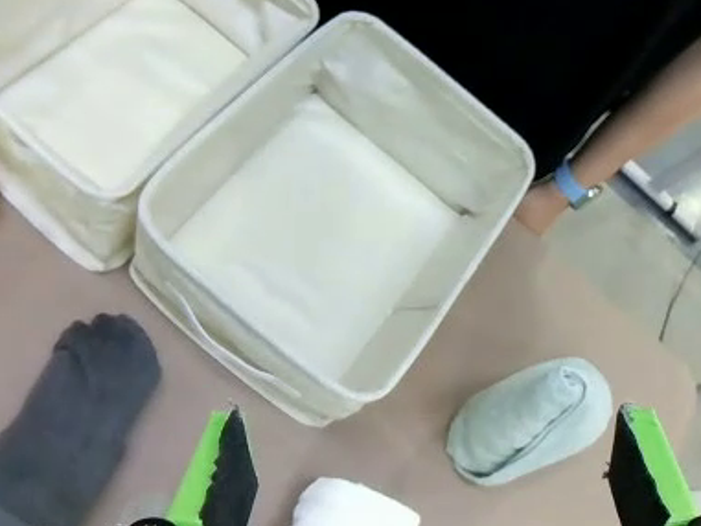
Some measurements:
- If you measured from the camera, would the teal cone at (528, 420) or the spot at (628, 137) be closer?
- The teal cone at (528, 420)
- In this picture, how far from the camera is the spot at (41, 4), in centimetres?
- Approx. 52.2 centimetres
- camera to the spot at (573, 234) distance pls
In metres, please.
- Approx. 1.907 metres
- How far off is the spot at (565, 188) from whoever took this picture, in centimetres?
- Approx. 71.6 centimetres
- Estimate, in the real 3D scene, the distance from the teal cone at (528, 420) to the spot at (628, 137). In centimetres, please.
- Approx. 35.4 centimetres
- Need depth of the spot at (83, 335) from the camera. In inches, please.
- Approx. 18.4 inches
